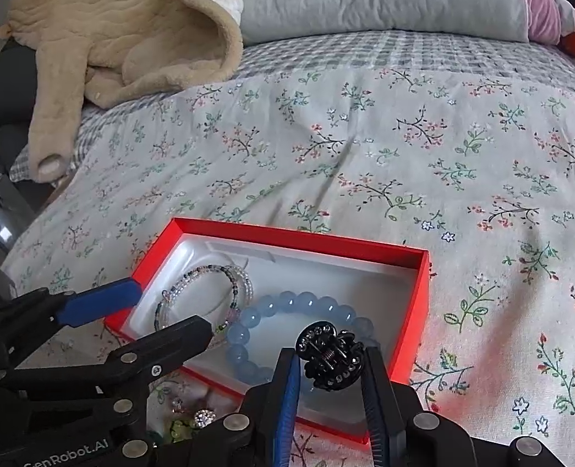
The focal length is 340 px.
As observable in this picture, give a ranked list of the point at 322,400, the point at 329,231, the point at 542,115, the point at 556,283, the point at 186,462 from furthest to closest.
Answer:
1. the point at 542,115
2. the point at 329,231
3. the point at 556,283
4. the point at 322,400
5. the point at 186,462

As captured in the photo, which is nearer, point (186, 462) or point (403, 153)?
point (186, 462)

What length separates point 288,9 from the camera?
0.581 m

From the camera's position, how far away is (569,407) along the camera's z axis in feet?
0.380

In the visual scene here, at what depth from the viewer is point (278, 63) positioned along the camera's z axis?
484 mm

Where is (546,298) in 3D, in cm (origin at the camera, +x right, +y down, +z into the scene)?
(15.7, 3.6, 16.0)

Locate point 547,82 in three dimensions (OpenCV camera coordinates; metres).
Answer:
(0.310, -0.202, 0.300)

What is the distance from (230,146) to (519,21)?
0.527 metres

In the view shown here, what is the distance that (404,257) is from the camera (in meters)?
0.156

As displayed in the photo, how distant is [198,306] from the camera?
0.670 ft

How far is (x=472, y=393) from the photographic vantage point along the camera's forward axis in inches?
5.64

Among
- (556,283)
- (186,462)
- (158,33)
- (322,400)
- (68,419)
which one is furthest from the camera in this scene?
(158,33)

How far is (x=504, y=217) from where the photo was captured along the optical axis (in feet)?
0.706

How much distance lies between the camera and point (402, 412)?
75 mm

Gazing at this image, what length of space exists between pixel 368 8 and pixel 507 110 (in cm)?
38.4

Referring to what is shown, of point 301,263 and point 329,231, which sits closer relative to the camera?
point 301,263

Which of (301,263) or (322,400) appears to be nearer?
(322,400)

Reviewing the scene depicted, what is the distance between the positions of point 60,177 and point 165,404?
772mm

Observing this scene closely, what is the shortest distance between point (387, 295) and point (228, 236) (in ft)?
0.364

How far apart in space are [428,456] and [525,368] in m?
0.125

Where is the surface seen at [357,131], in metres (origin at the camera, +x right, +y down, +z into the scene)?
(0.075, -0.115, 0.360)

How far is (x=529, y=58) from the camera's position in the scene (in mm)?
384

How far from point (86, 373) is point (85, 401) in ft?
0.055
